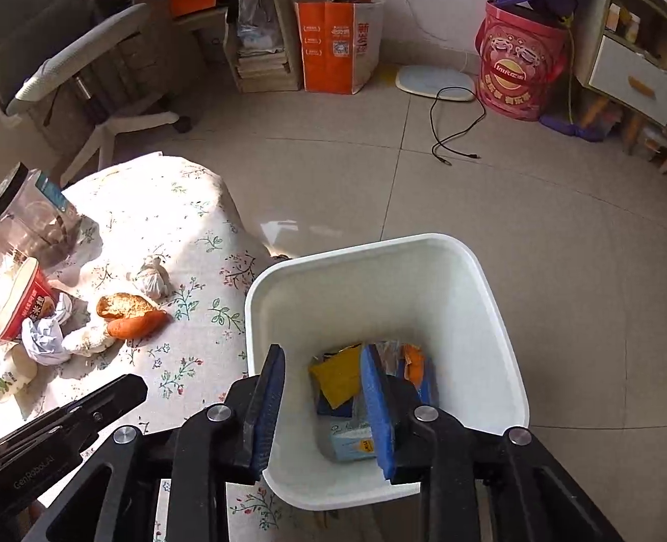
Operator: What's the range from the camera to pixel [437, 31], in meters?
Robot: Close to 0.835 m.
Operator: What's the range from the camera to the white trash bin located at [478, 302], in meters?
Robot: Close to 0.273 m.
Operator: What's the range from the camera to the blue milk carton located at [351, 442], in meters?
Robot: Close to 0.383 m.
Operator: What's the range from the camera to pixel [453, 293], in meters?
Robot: Close to 0.324 m.
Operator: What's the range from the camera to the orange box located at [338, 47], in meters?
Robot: Close to 0.766 m.
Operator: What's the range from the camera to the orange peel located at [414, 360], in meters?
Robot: Close to 0.436 m.
